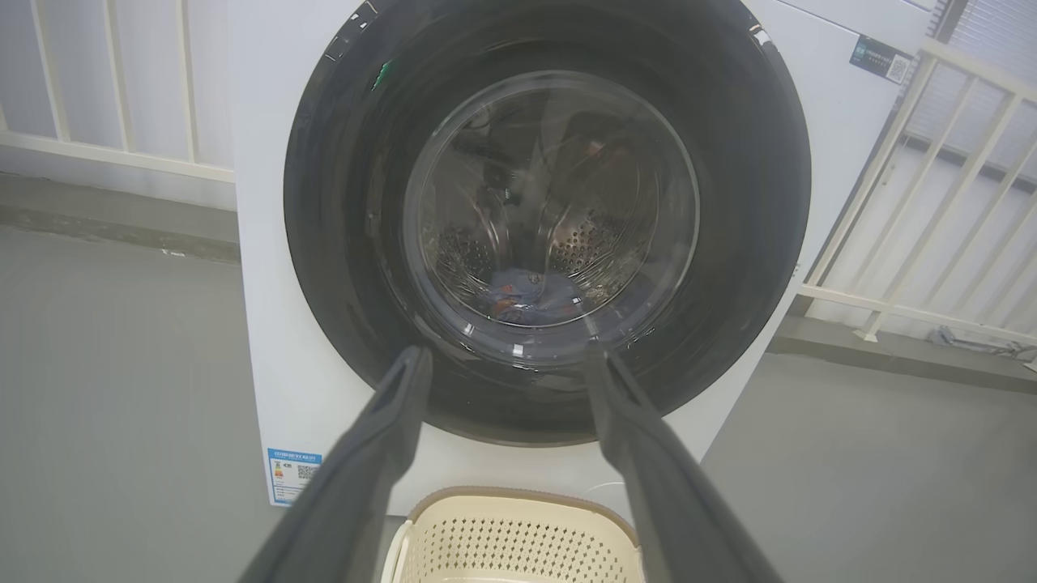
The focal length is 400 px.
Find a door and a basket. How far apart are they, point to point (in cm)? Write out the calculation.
Door: at (746, 203), depth ≈ 36.9 cm
Basket: at (518, 534), depth ≈ 53.5 cm
Difference across the image ≈ 46.0 cm
Depth difference = 53.5 - 36.9 = 16.6 cm
Distance = sqrt(difference across the image^2 + depth difference^2) = sqrt(46.0^2 + 16.6^2) = 48.9 cm
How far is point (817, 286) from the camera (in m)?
1.40
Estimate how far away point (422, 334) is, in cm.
42.1
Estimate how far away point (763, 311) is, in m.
0.41
